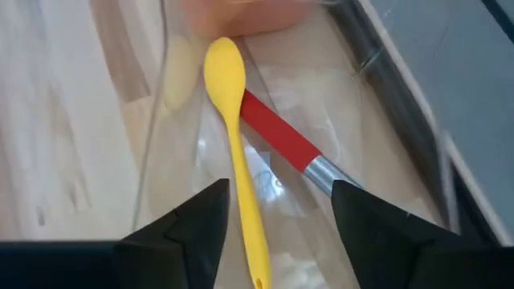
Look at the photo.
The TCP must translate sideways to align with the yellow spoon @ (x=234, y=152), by 28 mm to the left.
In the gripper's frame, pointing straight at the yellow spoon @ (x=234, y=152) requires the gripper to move down.
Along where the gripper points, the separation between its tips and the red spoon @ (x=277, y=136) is 85 mm.
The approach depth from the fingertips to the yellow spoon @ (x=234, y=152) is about 94 mm.
